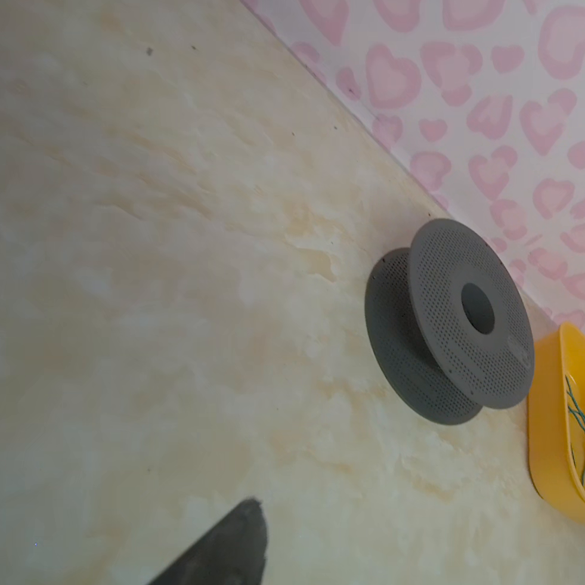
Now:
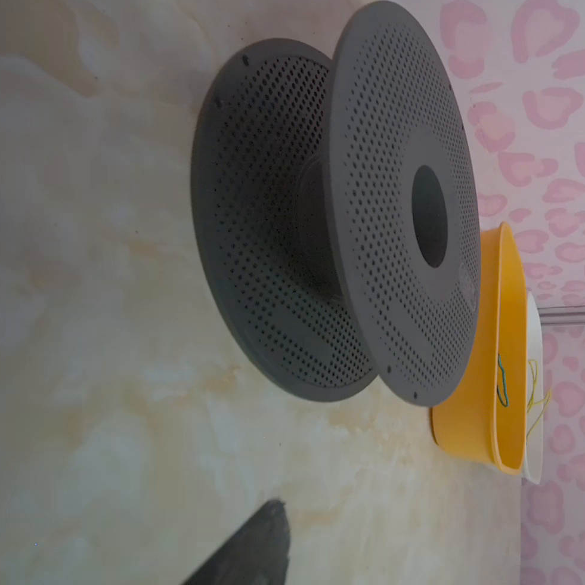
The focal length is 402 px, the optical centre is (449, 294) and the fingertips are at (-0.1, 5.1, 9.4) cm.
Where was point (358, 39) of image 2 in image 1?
[421, 236]
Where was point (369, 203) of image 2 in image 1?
[431, 297]
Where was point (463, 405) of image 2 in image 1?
[548, 454]
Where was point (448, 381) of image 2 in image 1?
[502, 399]
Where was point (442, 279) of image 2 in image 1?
[491, 341]
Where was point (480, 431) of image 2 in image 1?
[565, 473]
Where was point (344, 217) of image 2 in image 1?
[418, 303]
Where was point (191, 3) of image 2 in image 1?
[362, 245]
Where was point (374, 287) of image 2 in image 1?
[437, 331]
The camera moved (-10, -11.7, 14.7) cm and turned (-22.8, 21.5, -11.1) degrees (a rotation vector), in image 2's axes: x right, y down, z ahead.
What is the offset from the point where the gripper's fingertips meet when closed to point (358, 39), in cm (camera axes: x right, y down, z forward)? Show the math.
In image 1: (421, 236)
Lens distortion: small
Corrected for the turn = (421, 236) rotated by (22.8, -21.5, 11.1) degrees = (271, 10)
Parallax in x = 271 − 358 = -87 px
Pixels from centre = 271 − 449 = -178 px
Depth = (focal length × move right − pixels from centre × move ahead) ÷ parallax = (402 × (-10) − (-178) × 14.7) ÷ (-87) = (-4020 − (-2616.6)) ÷ (-87) = -1403.4 ÷ (-87) = 16.1 cm
Right of the camera ≈ -3.6 cm
Down from the camera ≈ -9.6 cm
From the fingertips = (right, down, depth) − fingertips = (-3.6, -9.6, 16.1) − (-0.1, 5.1, 9.4) = (-3.5, -14.7, 6.7) cm
Would closing now pinch that exact spot? no
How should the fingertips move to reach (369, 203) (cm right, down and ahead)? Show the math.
In image 1: (431, 297)
Lens distortion: small
Corrected for the turn = (431, 297) rotated by (22.8, -21.5, 11.1) degrees = (277, 98)
Parallax in y = 98 − 203 = -105 px
Pixels from centre = 98 − 294 = -196 px
Depth = (focal length × move down − pixels from centre × move ahead) ÷ parallax = (402 × (-11.7) − (-196) × 14.7) ÷ (-105) = (-4703.4 − (-2881.2)) ÷ (-105) = -1822.2 ÷ (-105) = 17.4 cm
Right of the camera ≈ -3.4 cm
Down from the camera ≈ -3.7 cm
From the fingertips = (right, down, depth) − fingertips = (-3.4, -3.7, 17.4) − (-0.1, 5.1, 9.4) = (-3.3, -8.8, 8.0) cm
Would closing now pinch that exact spot? no
